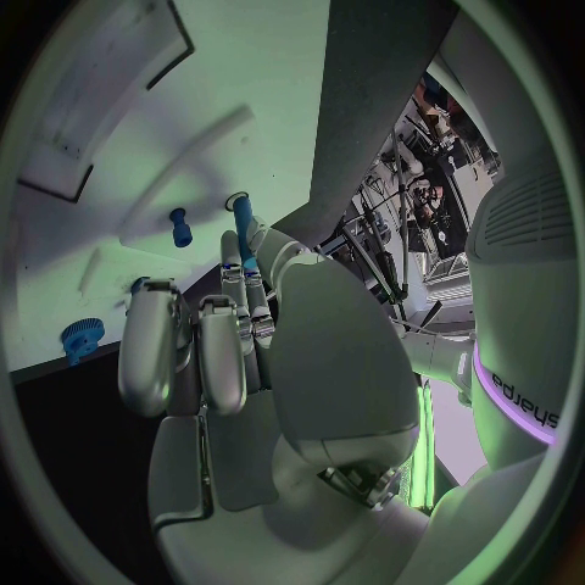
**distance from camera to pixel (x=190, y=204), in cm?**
10.1

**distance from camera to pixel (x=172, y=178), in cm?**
7.4

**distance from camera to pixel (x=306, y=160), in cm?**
14.4

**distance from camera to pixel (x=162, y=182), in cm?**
7.2

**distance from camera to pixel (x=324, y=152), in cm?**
14.9

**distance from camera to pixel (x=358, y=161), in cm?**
20.0

